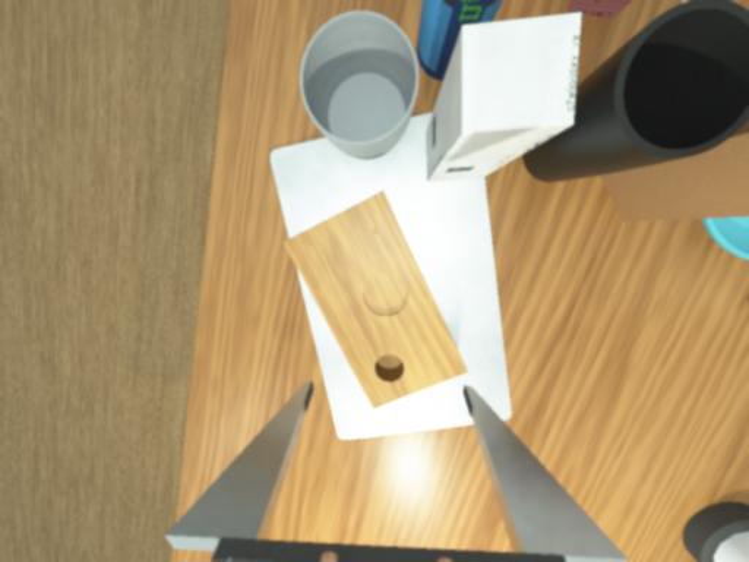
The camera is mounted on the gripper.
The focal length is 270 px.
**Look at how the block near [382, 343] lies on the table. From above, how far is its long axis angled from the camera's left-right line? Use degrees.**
64°.

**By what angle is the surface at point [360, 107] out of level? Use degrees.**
0°.

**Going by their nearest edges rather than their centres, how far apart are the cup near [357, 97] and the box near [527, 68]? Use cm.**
1.5 cm.

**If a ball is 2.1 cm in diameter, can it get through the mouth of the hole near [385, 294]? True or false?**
True.

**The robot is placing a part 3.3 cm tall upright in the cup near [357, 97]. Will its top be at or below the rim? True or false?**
True.

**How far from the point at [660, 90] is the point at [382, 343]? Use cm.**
26.7 cm.

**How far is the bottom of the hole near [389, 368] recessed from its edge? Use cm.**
2.6 cm.

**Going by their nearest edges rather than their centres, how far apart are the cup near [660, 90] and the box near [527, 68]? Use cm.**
3.2 cm.

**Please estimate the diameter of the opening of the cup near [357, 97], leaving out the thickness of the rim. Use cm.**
8.0 cm.

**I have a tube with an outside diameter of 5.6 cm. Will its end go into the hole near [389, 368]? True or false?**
False.

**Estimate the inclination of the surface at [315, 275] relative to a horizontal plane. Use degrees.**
0°.

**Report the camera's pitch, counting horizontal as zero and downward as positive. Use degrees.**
79°.

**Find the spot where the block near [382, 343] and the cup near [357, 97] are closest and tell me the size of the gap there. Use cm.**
3.0 cm.

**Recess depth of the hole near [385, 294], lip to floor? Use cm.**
0.4 cm.

